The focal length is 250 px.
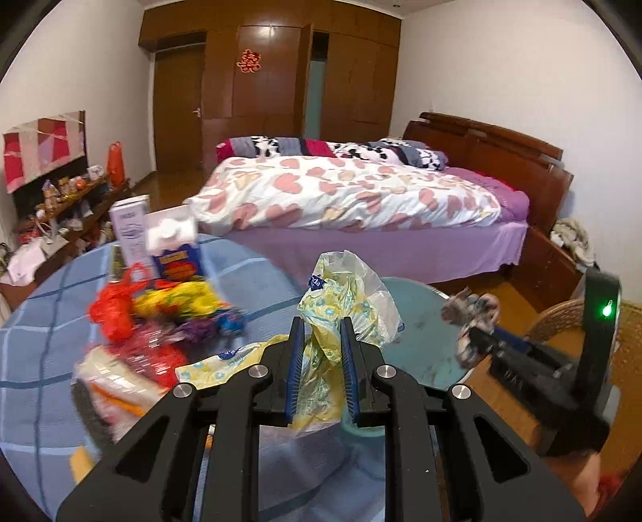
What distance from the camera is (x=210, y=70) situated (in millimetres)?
2151

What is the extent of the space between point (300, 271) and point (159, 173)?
3.678m

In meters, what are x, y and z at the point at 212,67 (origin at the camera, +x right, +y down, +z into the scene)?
(-1.357, -2.447, 2.128)

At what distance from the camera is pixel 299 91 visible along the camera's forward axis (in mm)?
2582

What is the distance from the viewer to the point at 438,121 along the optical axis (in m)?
2.148

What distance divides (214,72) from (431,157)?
8.984ft

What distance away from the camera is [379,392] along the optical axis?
0.072m

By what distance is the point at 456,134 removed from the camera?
1.931m

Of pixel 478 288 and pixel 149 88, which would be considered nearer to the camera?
pixel 478 288

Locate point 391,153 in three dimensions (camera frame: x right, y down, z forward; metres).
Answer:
(0.524, -0.829, 1.685)

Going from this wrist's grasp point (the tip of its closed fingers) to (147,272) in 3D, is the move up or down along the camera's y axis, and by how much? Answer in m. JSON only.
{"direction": "up", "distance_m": 0.026}

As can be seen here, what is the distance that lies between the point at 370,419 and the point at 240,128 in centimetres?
338.3

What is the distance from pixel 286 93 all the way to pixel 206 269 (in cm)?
317.1

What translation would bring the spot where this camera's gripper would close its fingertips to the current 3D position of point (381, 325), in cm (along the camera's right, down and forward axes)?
(3.4, -0.1, 0.2)

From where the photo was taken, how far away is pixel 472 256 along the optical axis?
1163 mm

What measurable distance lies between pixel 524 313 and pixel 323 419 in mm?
1672

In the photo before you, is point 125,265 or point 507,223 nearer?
point 125,265

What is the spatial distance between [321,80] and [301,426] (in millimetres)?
3708

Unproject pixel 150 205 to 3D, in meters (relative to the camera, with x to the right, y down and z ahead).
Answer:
(-1.835, -0.626, 2.142)

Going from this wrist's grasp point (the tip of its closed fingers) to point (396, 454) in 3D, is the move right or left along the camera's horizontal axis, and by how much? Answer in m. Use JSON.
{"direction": "right", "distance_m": 0.019}

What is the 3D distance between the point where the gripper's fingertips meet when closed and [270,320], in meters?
0.167

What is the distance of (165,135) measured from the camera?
9.299 feet

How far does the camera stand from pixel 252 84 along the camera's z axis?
2430mm

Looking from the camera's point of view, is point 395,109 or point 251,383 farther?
point 395,109

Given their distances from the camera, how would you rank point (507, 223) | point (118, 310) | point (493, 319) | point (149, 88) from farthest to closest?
point (149, 88) > point (507, 223) > point (493, 319) > point (118, 310)

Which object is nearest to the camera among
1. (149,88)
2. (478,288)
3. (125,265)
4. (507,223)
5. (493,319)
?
(493,319)

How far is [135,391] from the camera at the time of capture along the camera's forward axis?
135 mm
